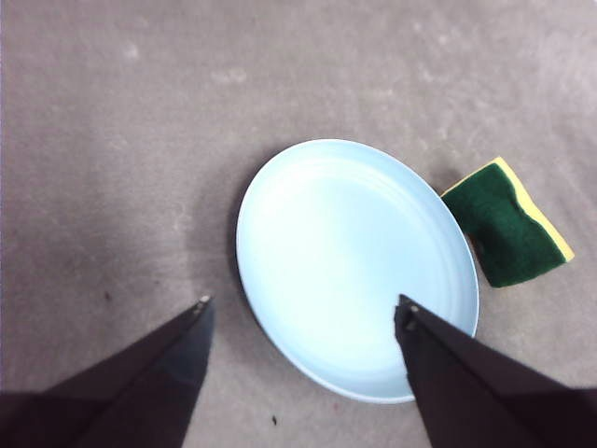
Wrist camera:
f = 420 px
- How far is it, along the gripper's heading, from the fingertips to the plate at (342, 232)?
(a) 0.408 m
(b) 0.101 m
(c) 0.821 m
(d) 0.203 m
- (d)
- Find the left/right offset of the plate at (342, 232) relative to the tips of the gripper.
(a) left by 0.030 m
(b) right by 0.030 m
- (b)
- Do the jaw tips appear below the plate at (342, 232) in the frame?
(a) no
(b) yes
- (b)
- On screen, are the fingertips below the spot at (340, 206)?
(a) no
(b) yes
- (b)
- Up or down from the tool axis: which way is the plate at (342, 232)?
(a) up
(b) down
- (b)
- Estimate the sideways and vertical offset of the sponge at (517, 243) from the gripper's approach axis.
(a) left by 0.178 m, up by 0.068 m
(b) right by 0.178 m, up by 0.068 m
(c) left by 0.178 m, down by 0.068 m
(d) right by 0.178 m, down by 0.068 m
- (d)
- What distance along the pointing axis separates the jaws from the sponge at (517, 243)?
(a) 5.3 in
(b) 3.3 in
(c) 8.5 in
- (c)
